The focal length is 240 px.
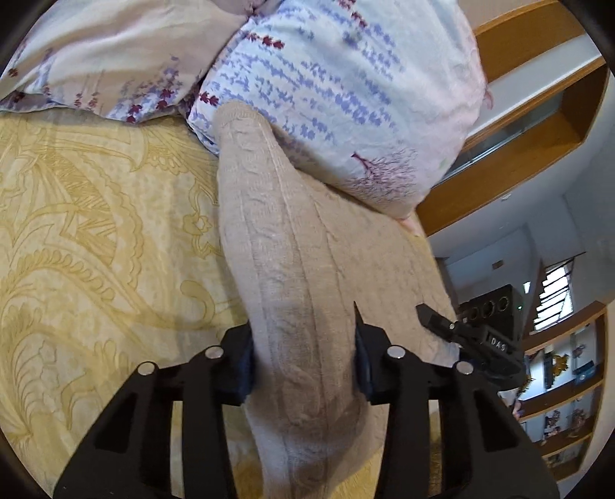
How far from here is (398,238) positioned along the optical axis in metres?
0.37

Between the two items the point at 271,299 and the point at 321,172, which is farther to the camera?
the point at 321,172

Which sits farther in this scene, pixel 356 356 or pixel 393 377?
pixel 356 356

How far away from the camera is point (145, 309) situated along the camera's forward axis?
102mm

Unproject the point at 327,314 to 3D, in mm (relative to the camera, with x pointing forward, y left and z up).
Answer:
(94, -9, -26)

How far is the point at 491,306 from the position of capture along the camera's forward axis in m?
0.22

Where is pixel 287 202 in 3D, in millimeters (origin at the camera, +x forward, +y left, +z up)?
(111, 9, 23)

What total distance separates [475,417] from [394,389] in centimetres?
3.1

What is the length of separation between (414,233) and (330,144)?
1.103 feet

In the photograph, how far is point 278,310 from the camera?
90mm

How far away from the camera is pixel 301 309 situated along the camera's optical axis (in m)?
0.09

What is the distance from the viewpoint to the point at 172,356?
10.2 centimetres

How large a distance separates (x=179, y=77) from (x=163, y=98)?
0.067 feet

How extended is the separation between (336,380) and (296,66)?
0.669 feet

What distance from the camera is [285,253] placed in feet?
0.33

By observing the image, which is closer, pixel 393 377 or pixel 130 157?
pixel 393 377

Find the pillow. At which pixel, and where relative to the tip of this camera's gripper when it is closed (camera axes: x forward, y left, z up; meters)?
(346, 96), offset (0.042, -0.035, 0.170)

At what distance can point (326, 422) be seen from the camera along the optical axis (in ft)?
0.25

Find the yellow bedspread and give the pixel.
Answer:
(96, 230)
